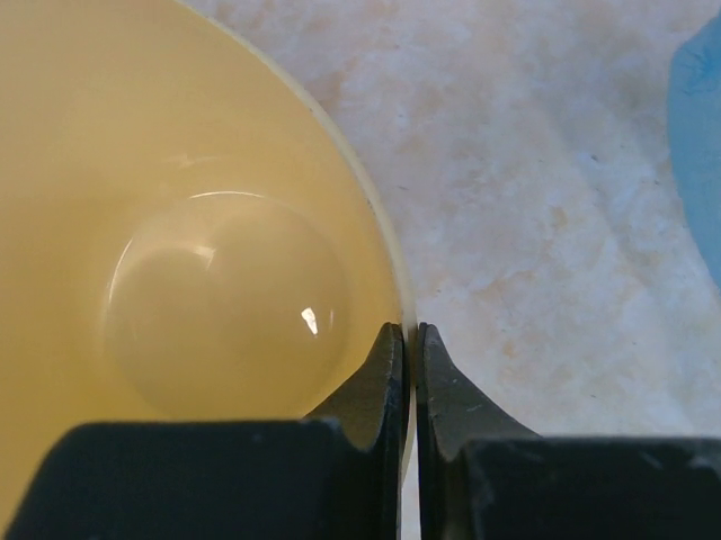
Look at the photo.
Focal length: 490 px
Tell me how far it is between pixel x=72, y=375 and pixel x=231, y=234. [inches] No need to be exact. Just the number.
3
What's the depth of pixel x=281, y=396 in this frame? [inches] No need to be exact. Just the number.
8
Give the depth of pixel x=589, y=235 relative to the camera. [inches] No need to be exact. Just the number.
15
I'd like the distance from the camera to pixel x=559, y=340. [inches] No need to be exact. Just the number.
15
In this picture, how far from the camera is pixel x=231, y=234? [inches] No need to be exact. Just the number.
9
